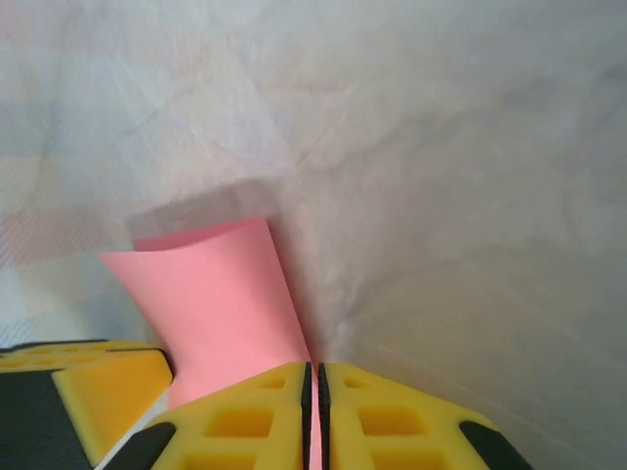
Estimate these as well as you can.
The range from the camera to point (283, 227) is 0.102 m.
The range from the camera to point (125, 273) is 0.141 m.
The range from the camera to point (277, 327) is 0.105 m.
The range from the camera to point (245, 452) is 0.057 m.
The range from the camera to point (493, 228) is 0.069 m.
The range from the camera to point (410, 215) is 0.078 m.
